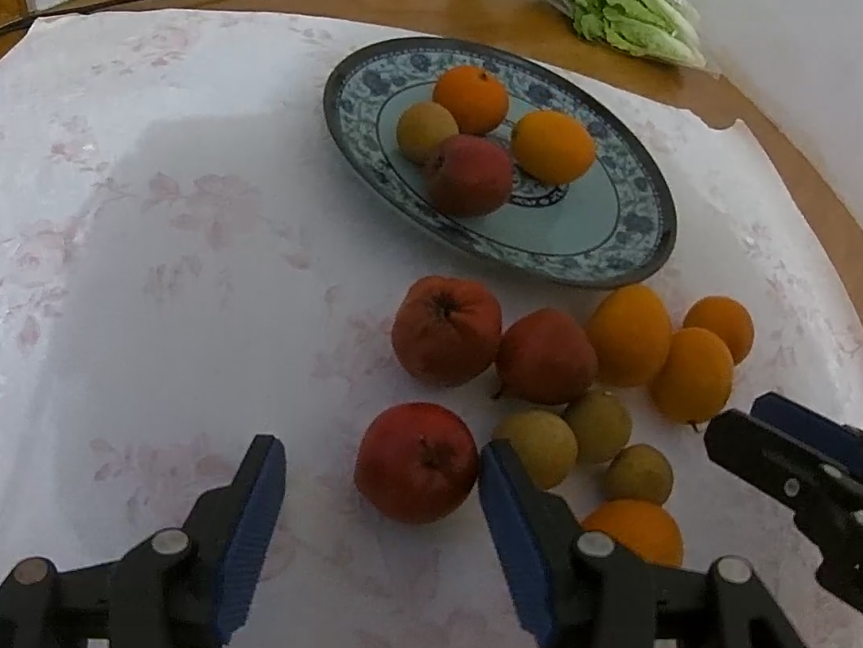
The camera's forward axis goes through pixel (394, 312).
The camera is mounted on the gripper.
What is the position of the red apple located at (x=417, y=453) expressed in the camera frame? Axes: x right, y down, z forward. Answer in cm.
(0.9, 3.0, 10.9)

